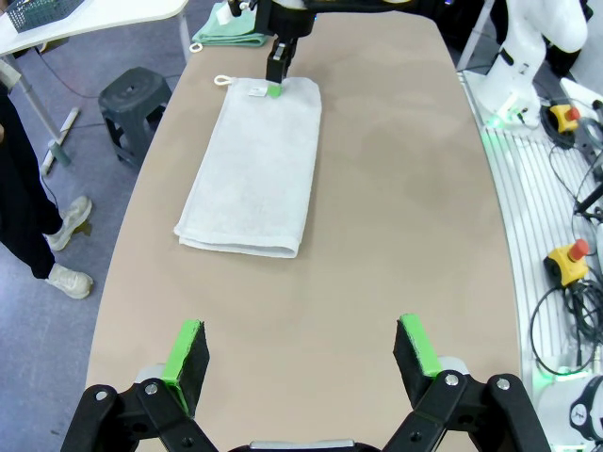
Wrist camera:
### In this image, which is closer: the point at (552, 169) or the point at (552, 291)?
point at (552, 291)

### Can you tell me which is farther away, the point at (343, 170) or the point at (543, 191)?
point at (543, 191)

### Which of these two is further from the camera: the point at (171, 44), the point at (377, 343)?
point at (171, 44)

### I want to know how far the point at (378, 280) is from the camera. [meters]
0.45

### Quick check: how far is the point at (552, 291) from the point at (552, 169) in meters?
0.37

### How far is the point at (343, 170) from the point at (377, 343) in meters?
0.26

